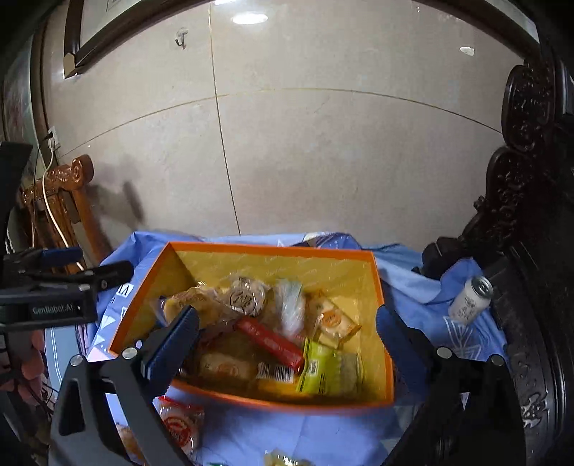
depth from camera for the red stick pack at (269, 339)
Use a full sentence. Along the camera's viewing axis, the red stick pack at (269, 339) is 283mm out.
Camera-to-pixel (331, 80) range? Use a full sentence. The distance from the camera to pixel (331, 80) is 255mm.
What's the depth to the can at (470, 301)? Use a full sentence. From the look of it, the can at (470, 301) is 270mm from the camera.
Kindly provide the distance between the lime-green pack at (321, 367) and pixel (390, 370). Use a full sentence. Between the lime-green pack at (321, 367) and pixel (390, 370), the distance is 103mm.
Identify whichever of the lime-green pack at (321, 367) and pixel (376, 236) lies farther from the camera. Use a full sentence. Of the lime-green pack at (321, 367) and pixel (376, 236), the more distant from the viewpoint is pixel (376, 236).
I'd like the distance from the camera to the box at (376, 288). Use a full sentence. The box at (376, 288) lies at roughly 271mm from the camera.
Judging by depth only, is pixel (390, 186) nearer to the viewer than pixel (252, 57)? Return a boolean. false
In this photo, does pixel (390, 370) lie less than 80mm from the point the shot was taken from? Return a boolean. false
